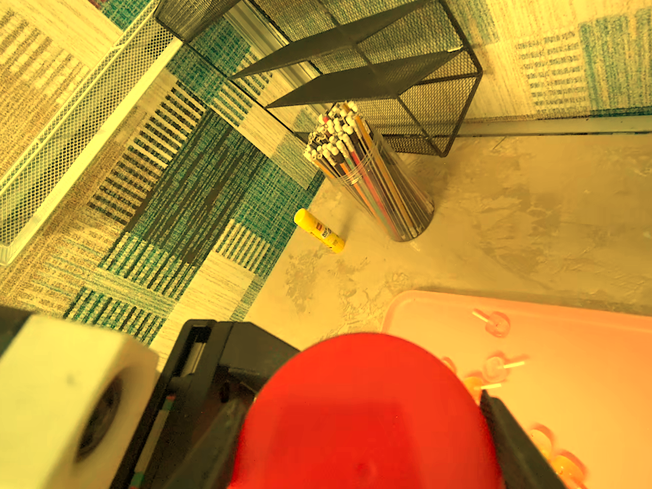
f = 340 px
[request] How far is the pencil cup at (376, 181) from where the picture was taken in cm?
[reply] 40.7 centimeters.
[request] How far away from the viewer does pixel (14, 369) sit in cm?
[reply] Close to 7.1 centimeters.
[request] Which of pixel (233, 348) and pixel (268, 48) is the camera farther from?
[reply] That would be pixel (268, 48).
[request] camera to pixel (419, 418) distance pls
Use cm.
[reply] I'd estimate 7.9 centimeters.
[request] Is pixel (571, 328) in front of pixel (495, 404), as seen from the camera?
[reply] no
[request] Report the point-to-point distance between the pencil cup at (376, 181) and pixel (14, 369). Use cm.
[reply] They're about 37.0 centimeters apart.
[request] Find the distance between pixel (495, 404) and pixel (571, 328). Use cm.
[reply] The distance is about 27.3 centimeters.
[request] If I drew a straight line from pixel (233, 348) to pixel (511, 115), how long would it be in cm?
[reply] That's roughly 49.1 centimeters.
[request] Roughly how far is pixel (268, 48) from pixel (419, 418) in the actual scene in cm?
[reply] Somewhere around 68.7 centimeters.
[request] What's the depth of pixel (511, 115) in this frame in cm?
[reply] 46.1 centimeters, roughly.
